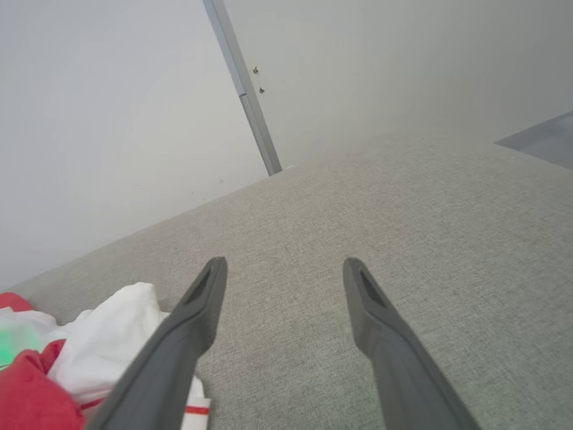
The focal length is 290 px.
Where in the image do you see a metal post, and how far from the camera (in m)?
(243, 89), 0.573 m

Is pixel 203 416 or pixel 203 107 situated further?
pixel 203 107

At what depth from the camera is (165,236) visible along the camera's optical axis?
369 mm

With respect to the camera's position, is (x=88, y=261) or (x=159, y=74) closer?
(x=88, y=261)

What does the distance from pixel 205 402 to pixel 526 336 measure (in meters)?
0.185

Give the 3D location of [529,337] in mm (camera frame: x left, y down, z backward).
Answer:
(-131, 66, -157)

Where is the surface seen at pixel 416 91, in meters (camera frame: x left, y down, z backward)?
(-0.312, -0.297, -0.706)

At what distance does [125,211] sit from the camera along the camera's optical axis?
0.588 m

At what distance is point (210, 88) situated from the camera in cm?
53.3

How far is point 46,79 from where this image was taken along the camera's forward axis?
1.496ft

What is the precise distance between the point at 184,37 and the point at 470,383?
57.7cm

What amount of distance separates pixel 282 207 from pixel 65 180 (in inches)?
17.78

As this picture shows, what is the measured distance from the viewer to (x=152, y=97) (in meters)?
0.513

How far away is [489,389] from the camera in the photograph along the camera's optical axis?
5.68 inches

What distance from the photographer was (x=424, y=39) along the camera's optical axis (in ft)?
2.150

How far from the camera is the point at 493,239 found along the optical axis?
8.53 inches

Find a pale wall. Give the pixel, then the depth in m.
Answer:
(49, 120), 0.482 m
